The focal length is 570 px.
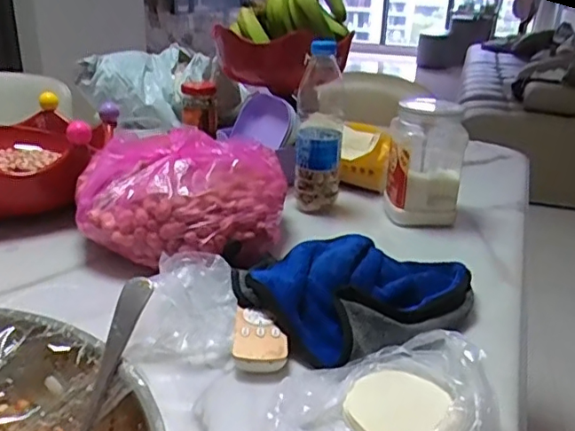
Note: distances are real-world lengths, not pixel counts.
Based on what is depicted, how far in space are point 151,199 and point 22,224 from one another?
217 mm

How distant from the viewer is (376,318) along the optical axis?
51.1 centimetres

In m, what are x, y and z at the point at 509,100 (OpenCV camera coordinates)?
(1.030, -0.533, 2.637)

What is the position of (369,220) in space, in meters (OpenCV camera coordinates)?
(0.113, 0.007, 0.785)

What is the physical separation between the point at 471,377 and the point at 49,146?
2.121ft

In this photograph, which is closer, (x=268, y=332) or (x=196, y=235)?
(x=268, y=332)

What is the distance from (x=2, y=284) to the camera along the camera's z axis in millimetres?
647

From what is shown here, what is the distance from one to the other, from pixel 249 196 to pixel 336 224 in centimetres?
17.6

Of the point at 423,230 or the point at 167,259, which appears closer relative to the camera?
the point at 167,259

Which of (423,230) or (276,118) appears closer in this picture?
(423,230)

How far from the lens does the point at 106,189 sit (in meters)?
0.627

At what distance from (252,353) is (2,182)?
1.293 ft

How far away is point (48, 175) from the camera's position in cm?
68.9

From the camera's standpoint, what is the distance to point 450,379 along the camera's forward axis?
43.6 cm

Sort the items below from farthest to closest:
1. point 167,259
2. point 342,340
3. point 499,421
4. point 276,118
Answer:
point 276,118 > point 167,259 > point 342,340 > point 499,421

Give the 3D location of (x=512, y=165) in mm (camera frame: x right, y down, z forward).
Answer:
(405, -90, 1024)

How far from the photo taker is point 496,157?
1.063m

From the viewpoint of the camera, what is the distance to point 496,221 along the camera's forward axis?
819 millimetres

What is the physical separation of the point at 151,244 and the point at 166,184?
6.3 centimetres

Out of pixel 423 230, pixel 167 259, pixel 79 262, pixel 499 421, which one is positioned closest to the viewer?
pixel 499 421

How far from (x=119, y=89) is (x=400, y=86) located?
61.1 centimetres

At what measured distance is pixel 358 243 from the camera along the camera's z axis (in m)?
0.592

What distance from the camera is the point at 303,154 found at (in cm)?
74.0
